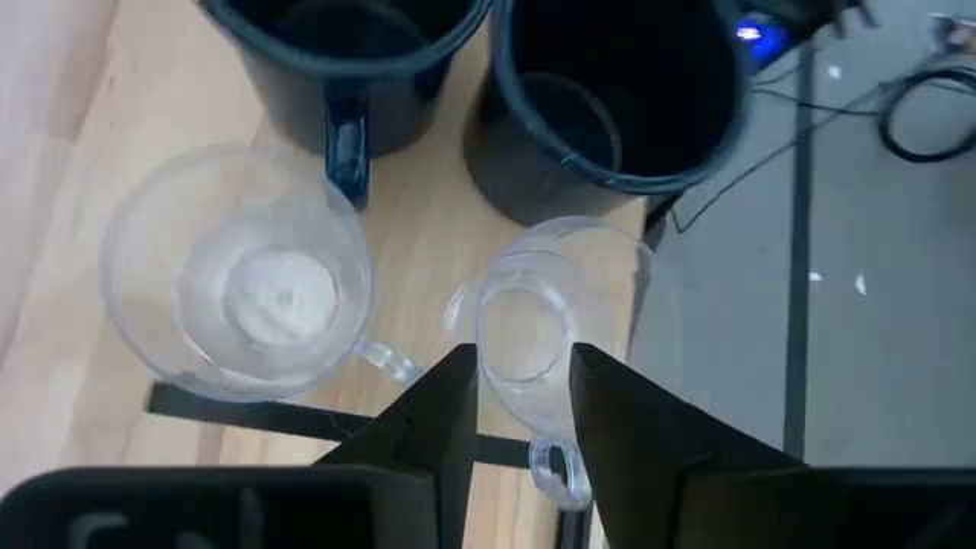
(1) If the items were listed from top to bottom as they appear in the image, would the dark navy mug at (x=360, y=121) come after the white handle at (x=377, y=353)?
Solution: No
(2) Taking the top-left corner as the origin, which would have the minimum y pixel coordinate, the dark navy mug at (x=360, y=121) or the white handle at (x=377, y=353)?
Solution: The dark navy mug
